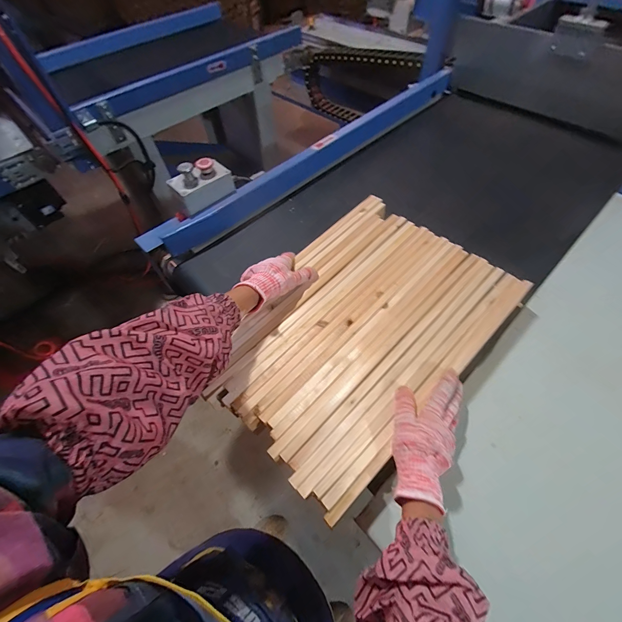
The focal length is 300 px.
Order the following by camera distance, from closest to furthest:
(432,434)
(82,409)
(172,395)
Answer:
(82,409) < (172,395) < (432,434)

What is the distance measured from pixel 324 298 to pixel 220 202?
13.51 inches

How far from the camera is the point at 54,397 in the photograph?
0.752ft

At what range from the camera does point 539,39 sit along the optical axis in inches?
31.05

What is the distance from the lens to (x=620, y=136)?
0.771m

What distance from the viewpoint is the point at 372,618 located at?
11.54 inches

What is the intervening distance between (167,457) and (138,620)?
1.125 meters

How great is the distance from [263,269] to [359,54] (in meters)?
1.682

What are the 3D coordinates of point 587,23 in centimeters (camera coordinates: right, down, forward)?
(64.2, -66.6, 69.3)

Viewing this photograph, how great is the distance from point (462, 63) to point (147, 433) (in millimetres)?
1291

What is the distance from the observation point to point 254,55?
3.966 ft

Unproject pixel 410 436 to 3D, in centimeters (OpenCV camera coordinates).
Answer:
(12.2, 15.5, 36.9)

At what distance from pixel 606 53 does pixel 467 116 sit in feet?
1.156

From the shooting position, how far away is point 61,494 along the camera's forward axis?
221mm

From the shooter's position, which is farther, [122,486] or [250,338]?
[122,486]

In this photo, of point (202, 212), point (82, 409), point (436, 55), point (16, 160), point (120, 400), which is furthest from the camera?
point (436, 55)

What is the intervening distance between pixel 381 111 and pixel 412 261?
0.581m

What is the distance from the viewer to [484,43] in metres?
0.886

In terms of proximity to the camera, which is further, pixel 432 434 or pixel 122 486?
pixel 122 486

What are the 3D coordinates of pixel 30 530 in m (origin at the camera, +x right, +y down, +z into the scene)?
(-0.174, 0.137, 0.187)

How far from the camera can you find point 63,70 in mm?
1100

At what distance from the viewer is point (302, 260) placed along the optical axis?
576 mm

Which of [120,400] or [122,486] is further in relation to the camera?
[122,486]
